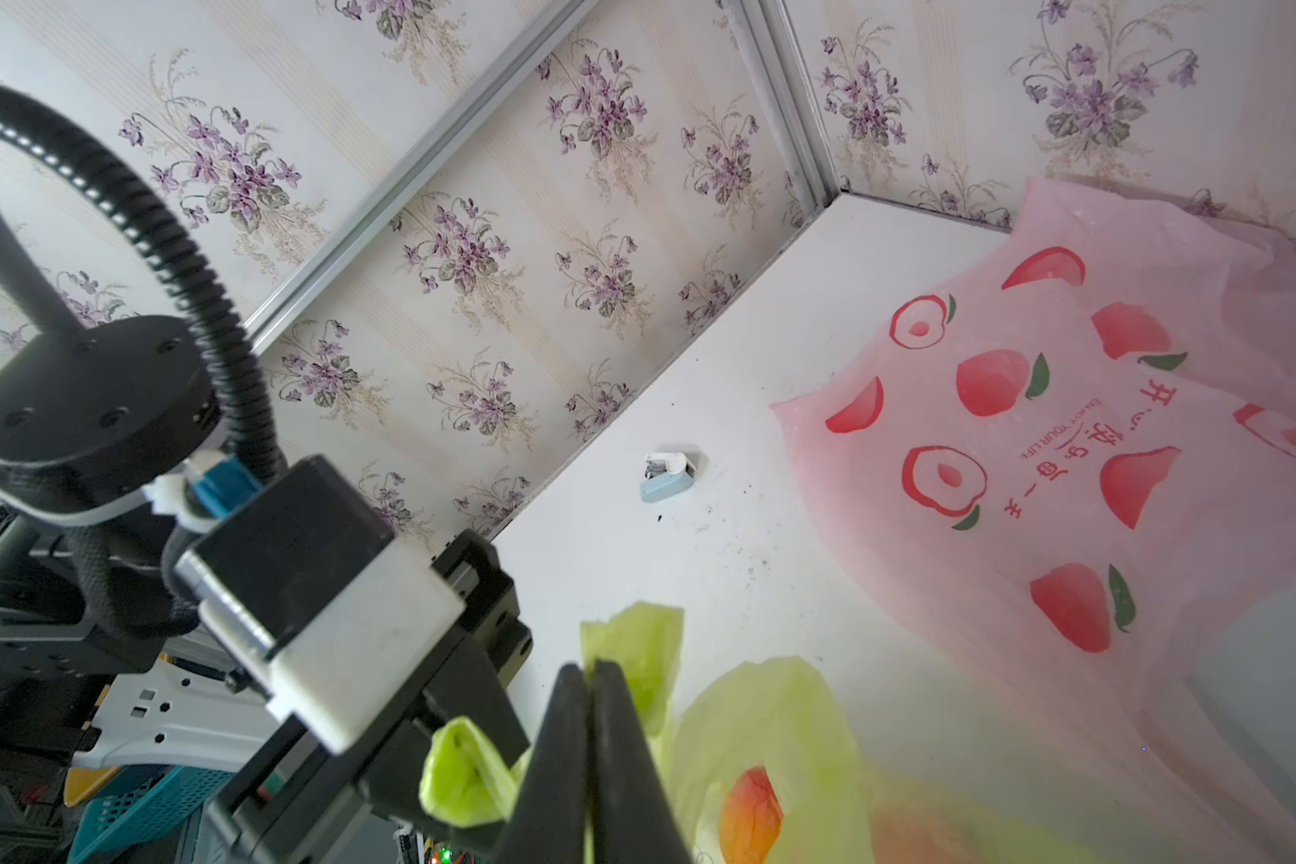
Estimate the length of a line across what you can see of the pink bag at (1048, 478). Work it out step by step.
True span ≈ 39.2 cm
Opposite edges: (1048, 182), (1048, 733)
Span in the image = 733 - 182 = 551 px
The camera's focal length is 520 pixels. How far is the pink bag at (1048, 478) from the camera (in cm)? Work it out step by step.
Distance from the camera = focal length * true span / span in the image = 520 * 39.2 / 551 = 37.0 cm
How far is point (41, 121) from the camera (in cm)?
10.5
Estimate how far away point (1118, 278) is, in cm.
40.8
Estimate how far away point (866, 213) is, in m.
0.672
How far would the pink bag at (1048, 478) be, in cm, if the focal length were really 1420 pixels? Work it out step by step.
Distance from the camera = focal length * true span / span in the image = 1420 * 39.2 / 551 = 101.0 cm
